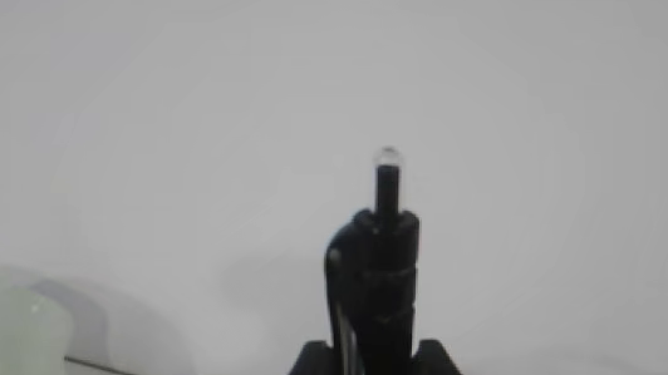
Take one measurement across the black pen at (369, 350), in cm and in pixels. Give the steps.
Actual size ≈ 1.4 cm
Endpoints: (336, 349), (412, 353)
Size in pixels = √((412 − 336)² + (353 − 349)²) = 76 px
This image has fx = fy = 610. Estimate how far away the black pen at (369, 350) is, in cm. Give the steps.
Distance = focal length × actual size / size in pixels = 610 × 1.4 / 76 = 11.2 cm
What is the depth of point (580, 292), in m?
0.39
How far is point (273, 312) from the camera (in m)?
0.38
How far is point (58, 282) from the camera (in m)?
0.40
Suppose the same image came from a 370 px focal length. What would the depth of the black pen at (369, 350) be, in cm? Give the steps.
Distance = focal length × actual size / size in pixels = 370 × 1.4 / 76 = 6.8 cm
